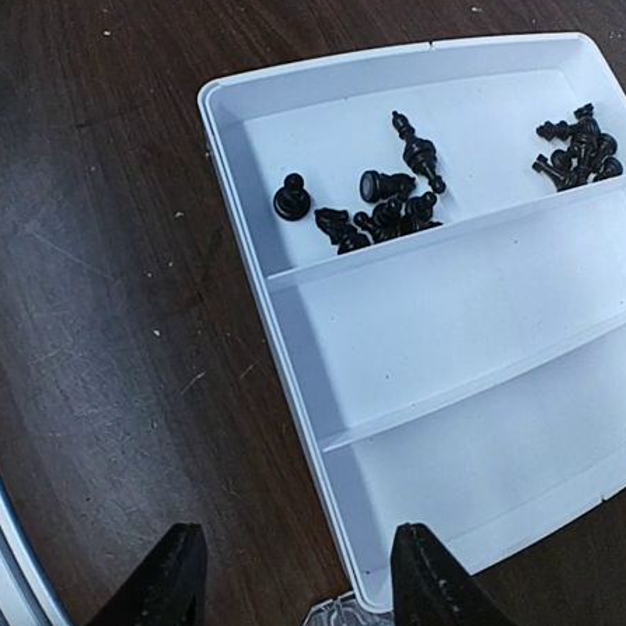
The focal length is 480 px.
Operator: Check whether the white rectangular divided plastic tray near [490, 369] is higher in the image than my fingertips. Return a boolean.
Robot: True
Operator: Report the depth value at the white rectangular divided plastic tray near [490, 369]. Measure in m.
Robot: About 0.241 meters
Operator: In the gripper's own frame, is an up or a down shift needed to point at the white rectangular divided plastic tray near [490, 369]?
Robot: Down
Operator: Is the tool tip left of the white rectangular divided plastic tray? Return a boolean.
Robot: True
